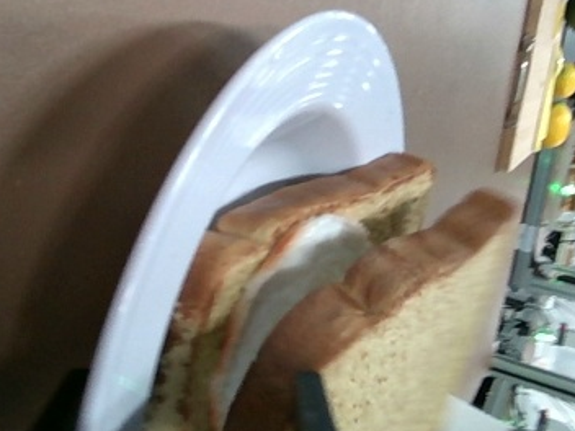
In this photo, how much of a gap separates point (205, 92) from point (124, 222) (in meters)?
0.05

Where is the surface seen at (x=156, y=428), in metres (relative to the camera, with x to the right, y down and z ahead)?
(-0.039, 0.063, 0.188)

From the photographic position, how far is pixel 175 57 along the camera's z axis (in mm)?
178

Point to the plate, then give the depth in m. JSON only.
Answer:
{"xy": [270, 106], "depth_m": 0.167}

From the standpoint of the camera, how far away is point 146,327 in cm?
13.3

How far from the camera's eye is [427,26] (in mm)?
408

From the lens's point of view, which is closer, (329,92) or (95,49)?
(95,49)

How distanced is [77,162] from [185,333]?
2.30 inches

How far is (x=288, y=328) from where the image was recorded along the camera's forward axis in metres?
0.17

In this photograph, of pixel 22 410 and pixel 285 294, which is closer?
pixel 22 410

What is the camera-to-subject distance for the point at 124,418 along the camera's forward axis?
0.13 m

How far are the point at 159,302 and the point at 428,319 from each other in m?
0.10

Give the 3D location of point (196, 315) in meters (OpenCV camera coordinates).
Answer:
(-0.026, 0.028, 0.179)

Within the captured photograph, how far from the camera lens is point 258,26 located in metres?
0.22

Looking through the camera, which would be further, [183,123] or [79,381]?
[183,123]

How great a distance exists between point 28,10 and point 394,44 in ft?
0.85

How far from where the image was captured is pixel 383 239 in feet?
0.83

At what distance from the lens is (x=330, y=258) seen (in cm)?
21.7
